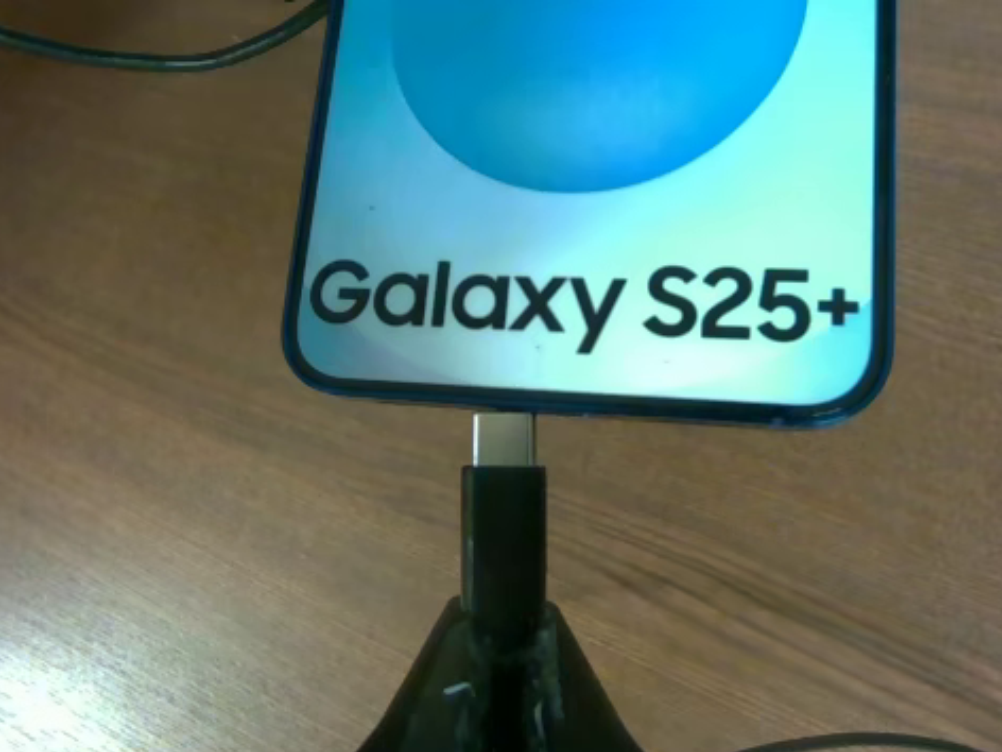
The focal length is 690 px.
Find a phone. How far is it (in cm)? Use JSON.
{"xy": [595, 230], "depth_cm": 8.7}
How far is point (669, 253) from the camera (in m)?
0.085
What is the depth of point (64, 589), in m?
0.384
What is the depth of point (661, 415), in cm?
8.2
